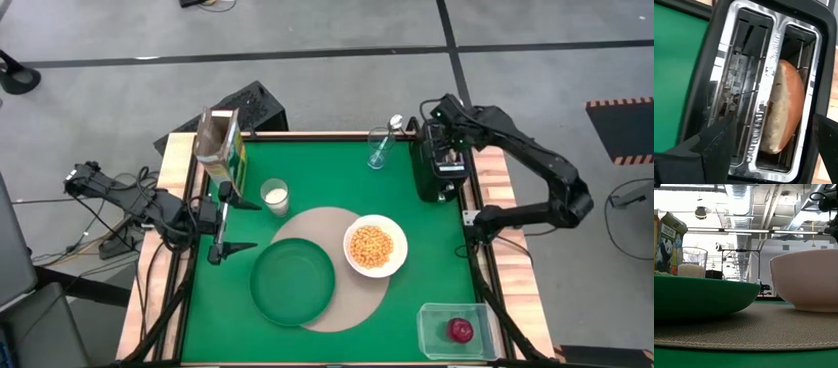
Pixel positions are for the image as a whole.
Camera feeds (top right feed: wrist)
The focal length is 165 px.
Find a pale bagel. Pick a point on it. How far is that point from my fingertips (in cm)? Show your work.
Where the fingertips would meet: pixel (776, 120), depth ≈ 10.9 cm
Pale bagel: pixel (787, 104), depth ≈ 14.9 cm
Forward = object depth - fingertip depth = 14.9 - 10.9 = 4.0 cm
Right of the fingertips ≈ 1.4 cm
Down from the fingertips ≈ -0.8 cm
Total distance = √(forward² + right² + down²) = √(4.0² + 1.4² + (-0.8)²) = 4.3 cm
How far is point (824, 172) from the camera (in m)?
0.32
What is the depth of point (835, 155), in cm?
8.0
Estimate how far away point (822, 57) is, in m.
0.16
